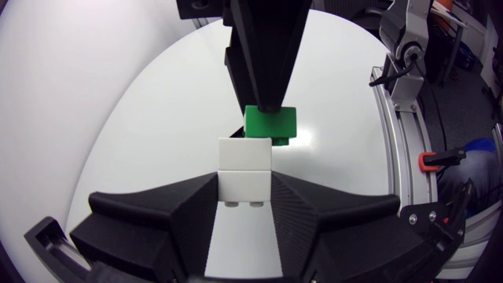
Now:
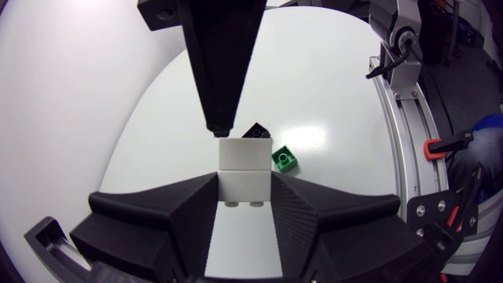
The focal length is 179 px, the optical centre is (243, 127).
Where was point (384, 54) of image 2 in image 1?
[388, 65]
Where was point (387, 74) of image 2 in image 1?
[389, 84]
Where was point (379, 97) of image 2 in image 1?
[378, 106]
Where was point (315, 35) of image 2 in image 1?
[318, 39]
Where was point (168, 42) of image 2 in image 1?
[167, 28]
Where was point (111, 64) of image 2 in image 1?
[108, 42]
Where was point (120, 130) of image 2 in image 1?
[108, 112]
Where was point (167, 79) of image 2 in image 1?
[162, 64]
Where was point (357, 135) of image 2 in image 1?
[353, 140]
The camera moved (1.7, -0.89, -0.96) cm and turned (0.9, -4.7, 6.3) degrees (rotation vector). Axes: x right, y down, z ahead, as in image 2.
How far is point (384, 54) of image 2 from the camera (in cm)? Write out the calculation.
Same point in image 1: (388, 65)
Lens distortion: too large to triangulate
Depth ≈ 20.9 cm
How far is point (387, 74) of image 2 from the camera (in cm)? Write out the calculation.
Same point in image 1: (389, 84)
Lens distortion: too large to triangulate
Depth ≈ 22.0 cm
